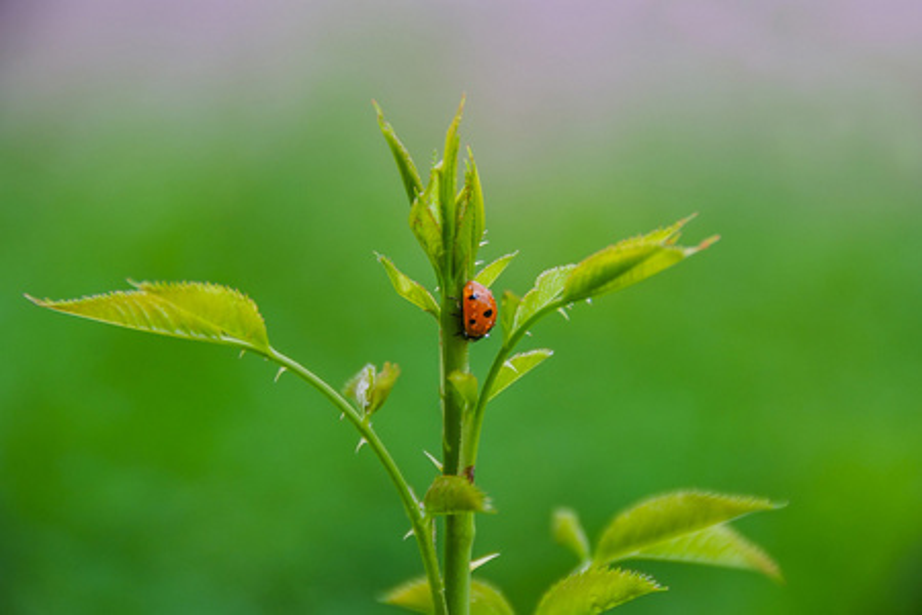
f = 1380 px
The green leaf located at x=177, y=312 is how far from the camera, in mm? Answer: 163 millimetres
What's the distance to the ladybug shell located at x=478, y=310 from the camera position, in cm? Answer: 16.9 centimetres
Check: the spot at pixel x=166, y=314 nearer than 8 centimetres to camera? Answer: no
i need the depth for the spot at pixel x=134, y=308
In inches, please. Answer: 6.4 inches
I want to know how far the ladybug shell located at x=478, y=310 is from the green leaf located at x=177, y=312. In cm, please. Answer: 3.6 centimetres
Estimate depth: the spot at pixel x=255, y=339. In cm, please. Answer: 17.1 centimetres
